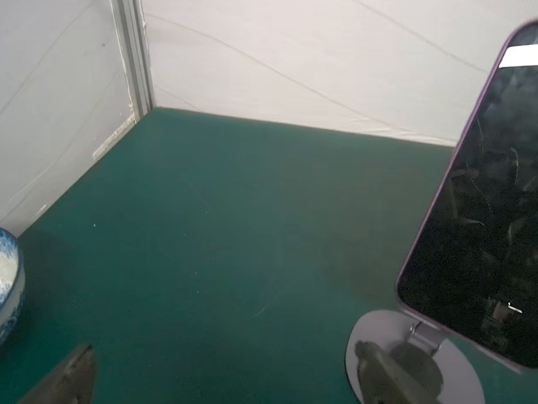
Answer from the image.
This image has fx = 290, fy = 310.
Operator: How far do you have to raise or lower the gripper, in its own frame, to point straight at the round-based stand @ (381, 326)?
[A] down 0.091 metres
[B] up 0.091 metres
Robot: [A] down 0.091 metres
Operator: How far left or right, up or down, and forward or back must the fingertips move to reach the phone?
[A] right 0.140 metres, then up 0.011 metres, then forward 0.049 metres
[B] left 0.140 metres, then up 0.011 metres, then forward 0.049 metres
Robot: [A] right 0.140 metres, then up 0.011 metres, then forward 0.049 metres
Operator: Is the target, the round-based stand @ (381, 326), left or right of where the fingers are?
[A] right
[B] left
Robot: [A] right
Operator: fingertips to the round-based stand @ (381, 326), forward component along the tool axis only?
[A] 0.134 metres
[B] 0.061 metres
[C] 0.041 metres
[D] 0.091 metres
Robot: [D] 0.091 metres
